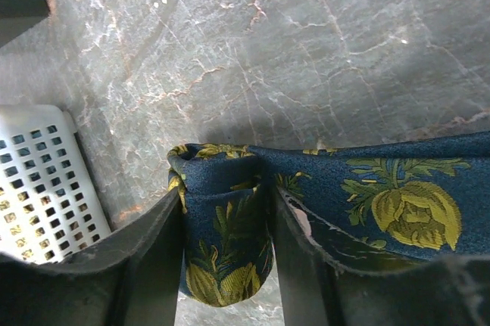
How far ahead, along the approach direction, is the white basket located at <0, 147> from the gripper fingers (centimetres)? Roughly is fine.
~7 cm
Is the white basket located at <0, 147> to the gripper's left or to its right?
left
